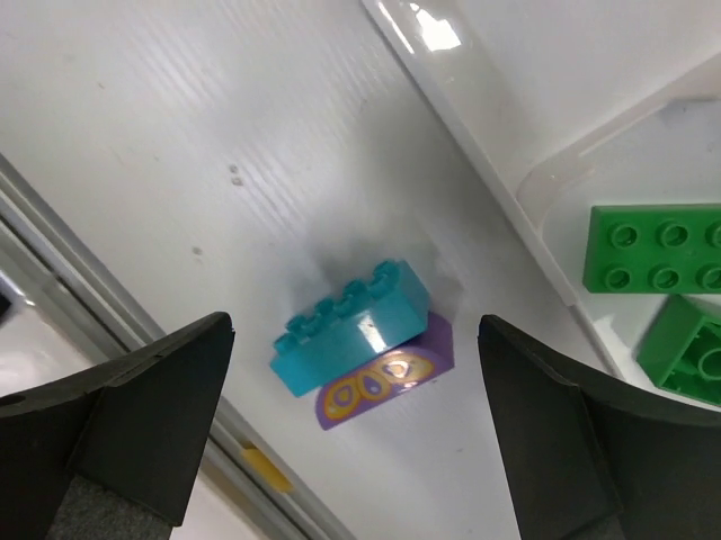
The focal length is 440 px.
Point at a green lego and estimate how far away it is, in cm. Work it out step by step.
Location: (651, 250)
Endpoints: (652, 206), (652, 293)
Apparent span = 293 − 206 = 87 px
True span ≈ 3.2 cm
Distance = focal length × true span ÷ apparent span = 440 × 3.2 ÷ 87 = 16.2 cm
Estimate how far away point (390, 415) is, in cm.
21.5
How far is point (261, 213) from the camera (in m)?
0.185
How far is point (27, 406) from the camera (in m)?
0.072
